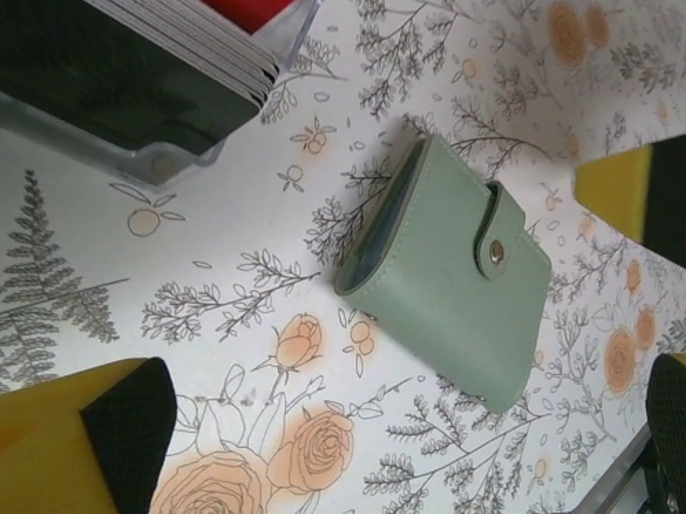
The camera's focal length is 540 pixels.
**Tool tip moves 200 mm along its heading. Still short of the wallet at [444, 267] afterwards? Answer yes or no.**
No.

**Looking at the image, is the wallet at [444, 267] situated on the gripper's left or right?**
right

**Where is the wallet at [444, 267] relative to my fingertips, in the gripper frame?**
Right: 15 mm, down: 44 mm, forward: 99 mm.

